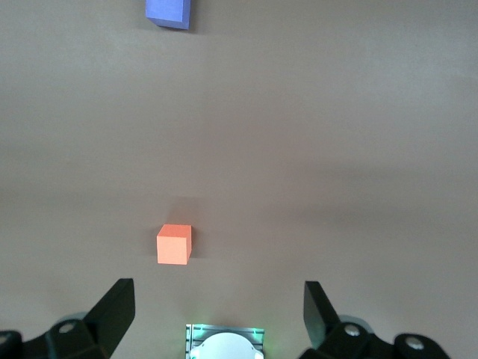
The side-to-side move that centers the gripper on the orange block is 12.2 centimeters left.
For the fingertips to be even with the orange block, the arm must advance 41.3 centimeters.
